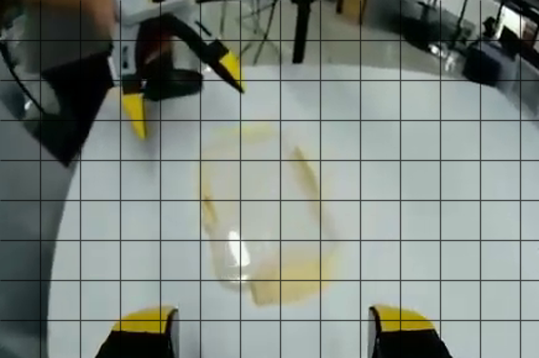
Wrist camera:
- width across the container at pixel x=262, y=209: 0.12 metres
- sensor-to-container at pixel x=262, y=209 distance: 0.25 metres
